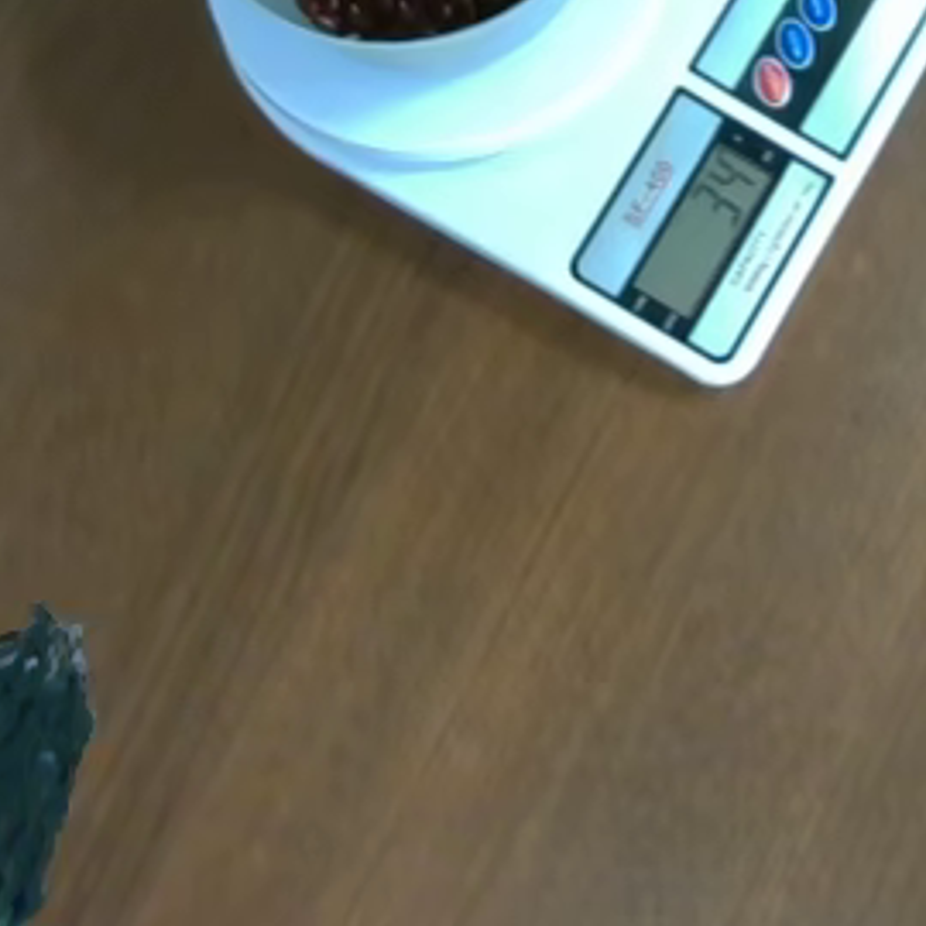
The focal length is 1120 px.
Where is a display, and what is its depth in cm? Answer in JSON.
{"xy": [704, 228], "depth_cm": 33.7}
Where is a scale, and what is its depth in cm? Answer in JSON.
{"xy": [636, 159], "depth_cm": 33.9}
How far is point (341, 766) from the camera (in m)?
0.33
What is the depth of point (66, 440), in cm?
35.4
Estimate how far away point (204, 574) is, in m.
0.34
